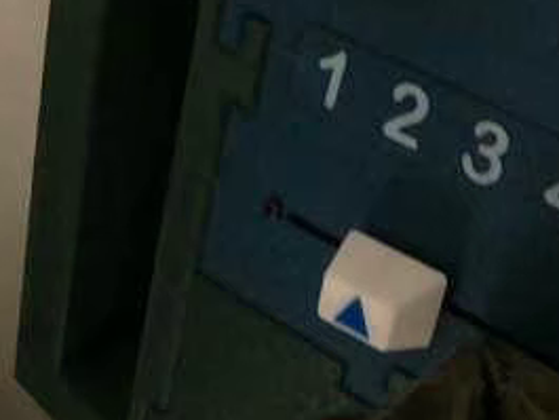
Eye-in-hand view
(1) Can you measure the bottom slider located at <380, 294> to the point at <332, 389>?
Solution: Around 1.4 in, point to point.
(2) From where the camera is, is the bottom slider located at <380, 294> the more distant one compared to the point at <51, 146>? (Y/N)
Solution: N
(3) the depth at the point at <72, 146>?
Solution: 7.7 in, roughly.
